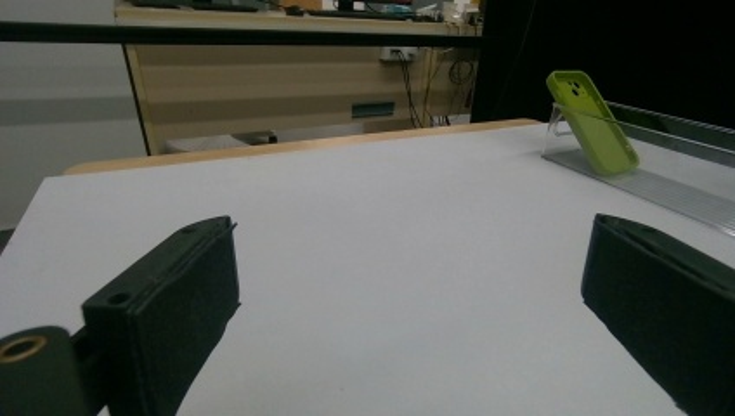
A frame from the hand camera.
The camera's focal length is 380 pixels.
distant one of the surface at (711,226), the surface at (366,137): the surface at (366,137)
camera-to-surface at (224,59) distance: 132.8 centimeters
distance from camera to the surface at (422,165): 46.6 centimeters
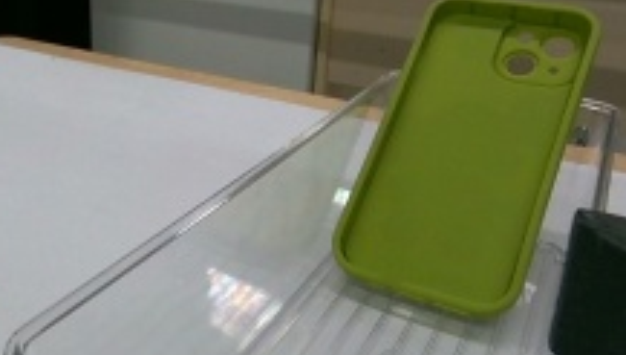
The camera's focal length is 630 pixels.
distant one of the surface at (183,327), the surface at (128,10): the surface at (128,10)
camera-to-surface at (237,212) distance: 19.5 centimeters
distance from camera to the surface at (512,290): 25.3 centimeters
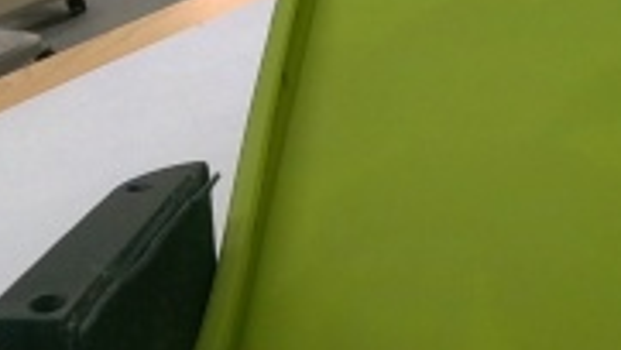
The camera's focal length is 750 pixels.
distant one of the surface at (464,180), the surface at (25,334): the surface at (464,180)
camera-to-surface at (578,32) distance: 12.3 centimeters
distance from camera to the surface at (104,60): 50.4 centimeters
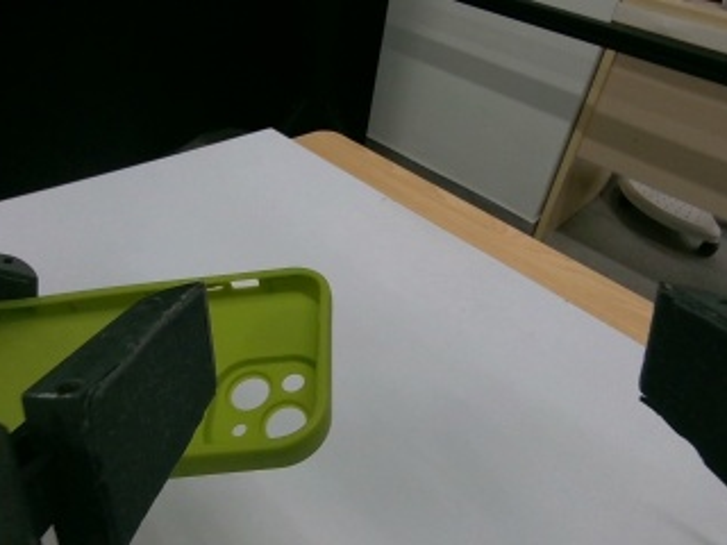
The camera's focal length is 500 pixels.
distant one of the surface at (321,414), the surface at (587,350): the surface at (587,350)
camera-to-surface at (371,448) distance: 29.4 centimeters
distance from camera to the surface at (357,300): 39.4 centimeters
